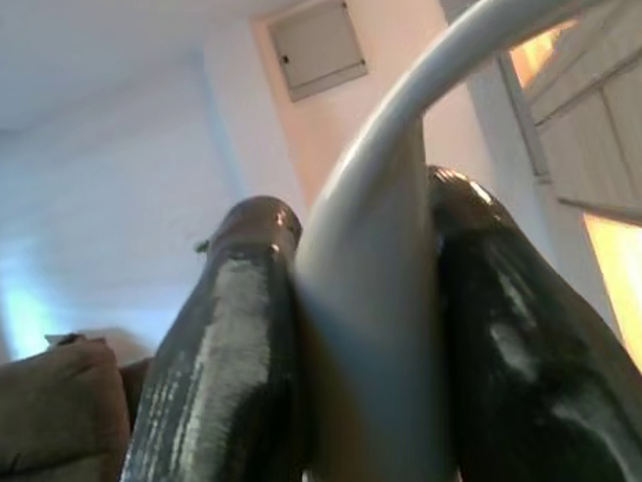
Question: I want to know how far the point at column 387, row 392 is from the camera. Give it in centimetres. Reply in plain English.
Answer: Seen from the camera, the point at column 387, row 392 lies at a depth of 6.9 cm.

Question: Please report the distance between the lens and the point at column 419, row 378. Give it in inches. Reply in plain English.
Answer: Looking through the camera, the point at column 419, row 378 is about 2.7 in away.

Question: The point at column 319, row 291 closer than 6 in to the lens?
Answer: yes

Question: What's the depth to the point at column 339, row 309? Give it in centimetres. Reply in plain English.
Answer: The distance between the lens and the point at column 339, row 309 is 6.8 cm.

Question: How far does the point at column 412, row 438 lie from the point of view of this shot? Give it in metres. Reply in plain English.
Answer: The depth of the point at column 412, row 438 is 0.070 m.

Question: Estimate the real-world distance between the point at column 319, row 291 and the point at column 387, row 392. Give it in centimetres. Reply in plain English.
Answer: The distance separating the point at column 319, row 291 and the point at column 387, row 392 is roughly 1.5 cm.

